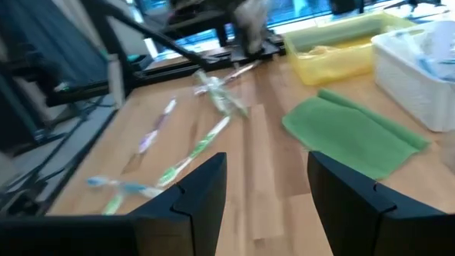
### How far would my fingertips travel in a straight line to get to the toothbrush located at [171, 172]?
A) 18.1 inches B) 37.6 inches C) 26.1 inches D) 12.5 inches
D) 12.5 inches

